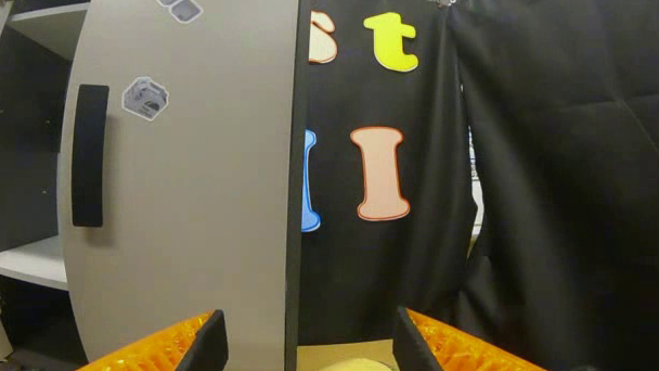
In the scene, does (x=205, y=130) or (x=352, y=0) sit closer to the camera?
(x=205, y=130)

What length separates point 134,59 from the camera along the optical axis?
0.299 metres

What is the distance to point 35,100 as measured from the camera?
435 millimetres

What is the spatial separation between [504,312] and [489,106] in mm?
682

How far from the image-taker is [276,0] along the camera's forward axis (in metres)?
0.360

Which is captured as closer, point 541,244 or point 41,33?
point 41,33

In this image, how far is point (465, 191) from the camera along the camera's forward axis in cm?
101.5

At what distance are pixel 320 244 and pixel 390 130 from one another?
1.363 ft

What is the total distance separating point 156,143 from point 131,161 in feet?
0.109

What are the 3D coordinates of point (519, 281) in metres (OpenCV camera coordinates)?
(0.510, 0.296, 0.795)

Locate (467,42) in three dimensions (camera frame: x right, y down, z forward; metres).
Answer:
(0.462, -0.522, 0.984)

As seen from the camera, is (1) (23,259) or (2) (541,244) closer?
(1) (23,259)

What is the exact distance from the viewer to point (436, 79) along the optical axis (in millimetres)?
1050

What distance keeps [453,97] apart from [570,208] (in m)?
0.561

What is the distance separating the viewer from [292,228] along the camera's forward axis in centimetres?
39.0

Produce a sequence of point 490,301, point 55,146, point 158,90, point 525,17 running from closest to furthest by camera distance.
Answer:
point 158,90, point 55,146, point 525,17, point 490,301

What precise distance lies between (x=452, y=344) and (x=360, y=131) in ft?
2.846

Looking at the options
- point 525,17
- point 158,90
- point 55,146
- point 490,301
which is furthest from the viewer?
point 490,301

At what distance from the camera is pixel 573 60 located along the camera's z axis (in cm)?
62.2

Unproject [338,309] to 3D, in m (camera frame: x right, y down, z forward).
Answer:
(0.030, 0.407, 0.943)

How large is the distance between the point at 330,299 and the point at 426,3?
1186mm

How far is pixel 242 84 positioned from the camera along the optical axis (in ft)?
1.165

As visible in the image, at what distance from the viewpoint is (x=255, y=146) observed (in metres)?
0.367
